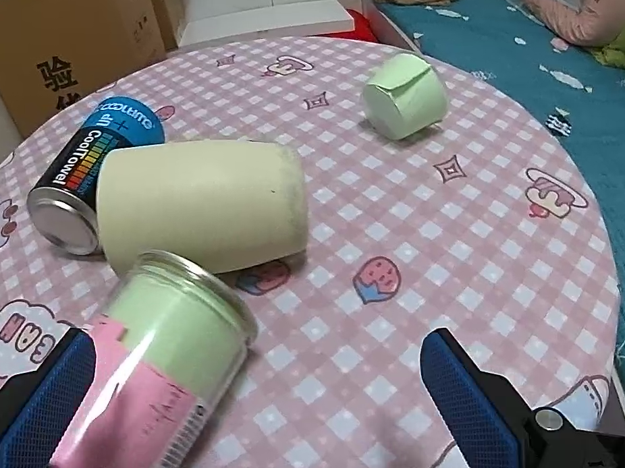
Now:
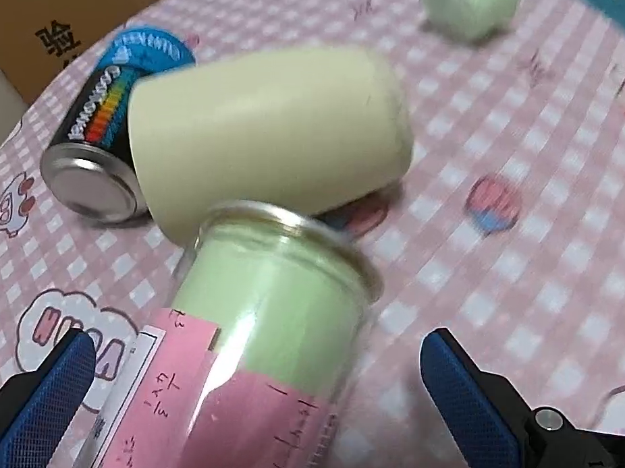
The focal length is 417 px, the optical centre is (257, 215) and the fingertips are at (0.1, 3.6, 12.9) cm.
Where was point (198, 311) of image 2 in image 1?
[120, 318]
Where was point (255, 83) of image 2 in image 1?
[193, 166]
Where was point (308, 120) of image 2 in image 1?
[226, 200]
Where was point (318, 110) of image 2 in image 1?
[234, 194]
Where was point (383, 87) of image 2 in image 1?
[287, 182]
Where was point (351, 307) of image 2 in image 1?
[231, 339]
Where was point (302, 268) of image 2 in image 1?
[196, 303]
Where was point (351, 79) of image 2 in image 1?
[264, 173]
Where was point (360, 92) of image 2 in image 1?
[269, 184]
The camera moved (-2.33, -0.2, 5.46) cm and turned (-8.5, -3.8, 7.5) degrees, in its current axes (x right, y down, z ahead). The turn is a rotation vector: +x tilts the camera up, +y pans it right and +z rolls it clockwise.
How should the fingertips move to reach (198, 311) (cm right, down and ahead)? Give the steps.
In image 1: (120, 318)
Lens distortion: too large to triangulate
Depth by eye ≈ 10.8 cm
Right of the camera = (x - centre x) · depth / focal length = (198 - 257) · 10.8 / 417 = -1.5 cm
Down from the camera = (y - centre y) · depth / focal length = (311 - 215) · 10.8 / 417 = 2.5 cm
Offset = (right, down, depth) - fingertips = (-1.5, 2.5, 10.8) - (0.1, 3.6, 12.9) = (-1.6, -1.1, -2.1) cm
Between the fingers? maybe
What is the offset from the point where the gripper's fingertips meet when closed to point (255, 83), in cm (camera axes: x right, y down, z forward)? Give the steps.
In image 1: (193, 166)
Lens distortion: small
With the camera's turn undone = (193, 166) rotated by (8.5, 3.8, -7.5) degrees = (210, 110)
Disparity in x = 210 - 255 = -45 px
Pixels from centre = 210 - 257 = -47 px
Depth = (focal length · move right - pixels from centre · move ahead) / disparity = (417 · (-2.33) - (-47) · 5.46) / (-45) = (-971.61 - (-256.62)) / (-45) = -714.99 / (-45) = 15.9 cm
Right of the camera ≈ -0.1 cm
Down from the camera ≈ -5.2 cm
Offset = (right, down, depth) - fingertips = (-0.1, -5.2, 15.9) - (0.1, 3.6, 12.9) = (-0.2, -8.8, 3.0) cm
Between the fingers? no
